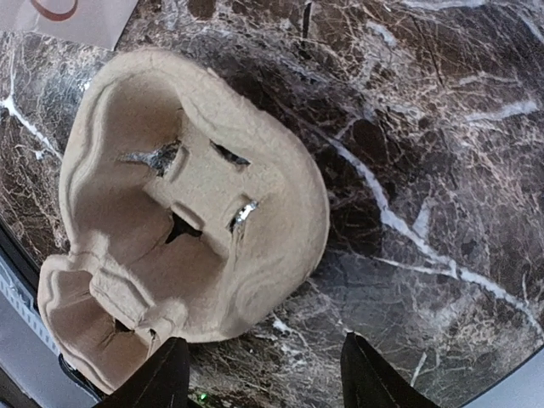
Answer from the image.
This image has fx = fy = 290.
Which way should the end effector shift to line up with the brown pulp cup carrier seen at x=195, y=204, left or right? left
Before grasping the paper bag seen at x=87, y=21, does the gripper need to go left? yep
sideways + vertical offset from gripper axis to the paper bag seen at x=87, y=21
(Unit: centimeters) 7.5 centimeters left, 11.8 centimeters up
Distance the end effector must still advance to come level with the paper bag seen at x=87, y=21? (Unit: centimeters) 5.3 centimeters
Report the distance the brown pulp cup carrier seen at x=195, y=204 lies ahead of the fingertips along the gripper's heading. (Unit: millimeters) 67 millimeters
